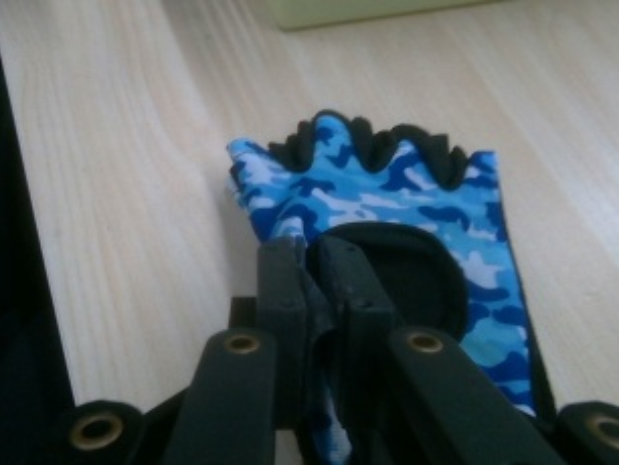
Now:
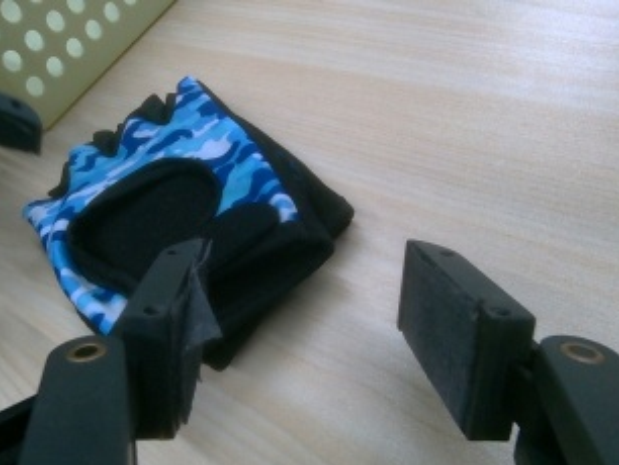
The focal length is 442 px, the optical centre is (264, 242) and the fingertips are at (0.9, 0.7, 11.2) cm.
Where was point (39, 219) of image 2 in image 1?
[257, 178]
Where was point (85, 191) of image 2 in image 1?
[331, 199]
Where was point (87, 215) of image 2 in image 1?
[328, 242]
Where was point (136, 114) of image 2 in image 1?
[416, 142]
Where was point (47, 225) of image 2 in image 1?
[268, 197]
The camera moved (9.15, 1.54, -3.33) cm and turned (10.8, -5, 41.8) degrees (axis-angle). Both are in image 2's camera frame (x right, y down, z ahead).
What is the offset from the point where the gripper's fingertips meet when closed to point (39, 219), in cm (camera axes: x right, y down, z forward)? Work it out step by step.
Match in image 1: (257, 178)
Lens distortion: small
With the camera's turn undone = (257, 178) rotated by (-10.8, 5, -41.8) degrees = (281, 262)
Disparity in x = 281 - 39 = 242 px
Pixels from centre = 281 - 264 = 17 px
Depth = (focal length × move right - pixels from centre × move ahead) / disparity = (442 × 9.15 - 17 × (-3.33)) / 242 = (4044.3 - (-56.61)) / 242 = 4100.91 / 242 = 16.9 cm
Right of the camera = (x - centre x) × depth / focal length = (39 - 264) × 16.9 / 442 = -8.6 cm
Down from the camera = (y - centre y) × depth / focal length = (219 - 242) × 16.9 / 442 = -0.9 cm
From the fingertips = (right, down, depth) - fingertips = (-8.6, -0.9, 16.9) - (0.9, 0.7, 11.2) = (-9.5, -1.6, 5.7) cm
If I closed now, would that point be between the fingertips? no
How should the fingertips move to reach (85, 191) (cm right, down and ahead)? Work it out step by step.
Match in image 1: (331, 199)
Lens distortion: small
With the camera's turn undone = (331, 199) rotated by (-10.8, 5, -41.8) degrees = (350, 228)
Disparity in x = 350 - 85 = 265 px
Pixels from centre = 350 - 264 = 86 px
Depth = (focal length × move right - pixels from centre × move ahead) / disparity = (442 × 9.15 - 86 × (-3.33)) / 265 = (4044.3 - (-286.38)) / 265 = 4330.68 / 265 = 16.3 cm
Right of the camera = (x - centre x) × depth / focal length = (85 - 264) × 16.3 / 442 = -6.6 cm
Down from the camera = (y - centre y) × depth / focal length = (191 - 242) × 16.3 / 442 = -1.9 cm
From the fingertips = (right, down, depth) - fingertips = (-6.6, -1.9, 16.3) - (0.9, 0.7, 11.2) = (-7.5, -2.6, 5.1) cm
If I closed now, would that point be between the fingertips? no
